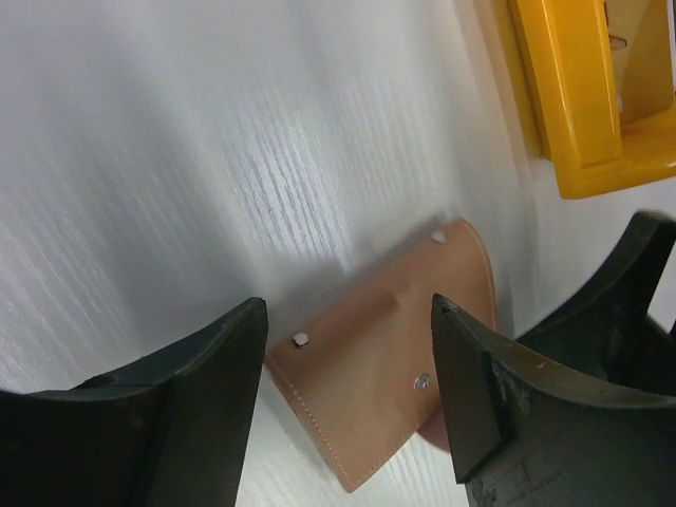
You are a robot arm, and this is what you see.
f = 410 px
If you read the photo like a line of English text, does the gold credit card at (x=641, y=39) come before or after the middle?
A: after B: before
Answer: A
Would the yellow plastic tray at (x=599, y=157) be on the left or right hand side of a person facing the camera head-on?
A: right B: left
Answer: B
Poking the gold credit card at (x=641, y=39) so it moves away from the image's vertical centre line: right or left side?
A: right B: left
Answer: B
